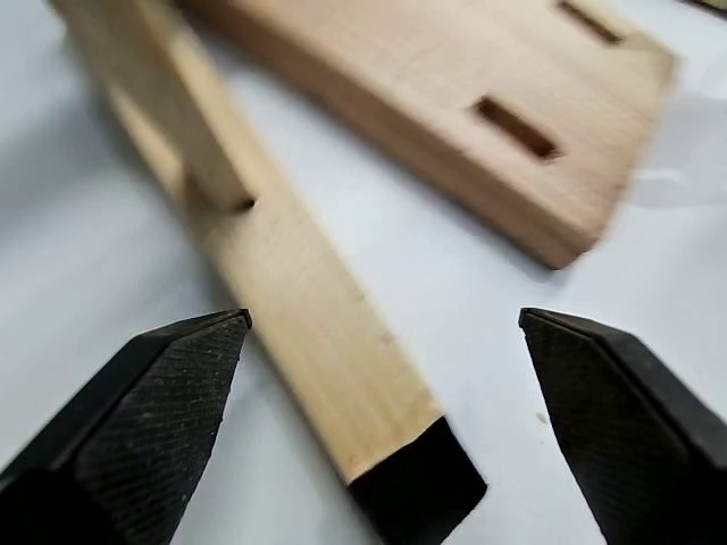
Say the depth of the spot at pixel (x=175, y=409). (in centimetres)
6.5

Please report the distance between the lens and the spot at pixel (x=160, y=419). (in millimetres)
61

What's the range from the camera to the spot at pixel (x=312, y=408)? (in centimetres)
11.0

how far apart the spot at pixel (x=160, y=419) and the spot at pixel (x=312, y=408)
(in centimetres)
5.5

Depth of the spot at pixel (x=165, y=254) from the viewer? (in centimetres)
12.7

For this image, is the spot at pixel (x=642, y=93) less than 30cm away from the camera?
yes

